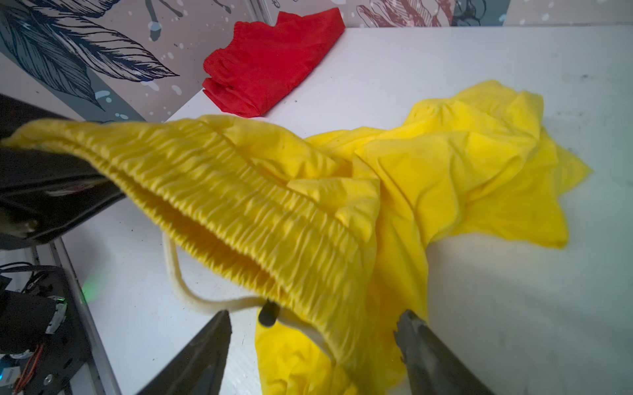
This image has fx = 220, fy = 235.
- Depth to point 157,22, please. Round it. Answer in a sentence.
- From the viewpoint of this photo, point 157,22 is 53 cm away.
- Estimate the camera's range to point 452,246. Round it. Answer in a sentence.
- Seen from the camera, point 452,246 lies at a depth of 22 cm.
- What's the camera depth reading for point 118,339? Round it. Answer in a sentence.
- From the lens, point 118,339 is about 27 cm away.
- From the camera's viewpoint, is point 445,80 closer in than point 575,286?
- No
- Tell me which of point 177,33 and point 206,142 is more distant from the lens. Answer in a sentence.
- Comparing point 206,142 and point 177,33, the more distant object is point 177,33.
